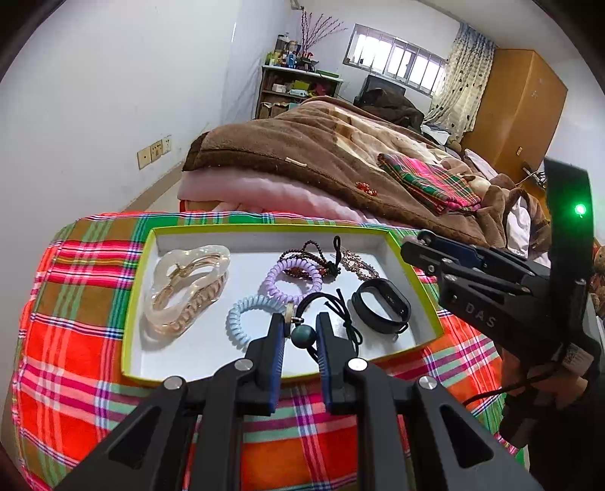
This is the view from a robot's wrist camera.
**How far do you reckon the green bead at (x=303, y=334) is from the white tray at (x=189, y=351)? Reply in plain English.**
approx 4.4 inches

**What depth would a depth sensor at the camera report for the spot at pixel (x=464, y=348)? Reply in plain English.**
It's 8.5 inches away.

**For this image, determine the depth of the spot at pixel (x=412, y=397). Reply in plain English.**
It's about 2.5 inches away.

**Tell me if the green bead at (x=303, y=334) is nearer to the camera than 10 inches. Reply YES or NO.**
YES

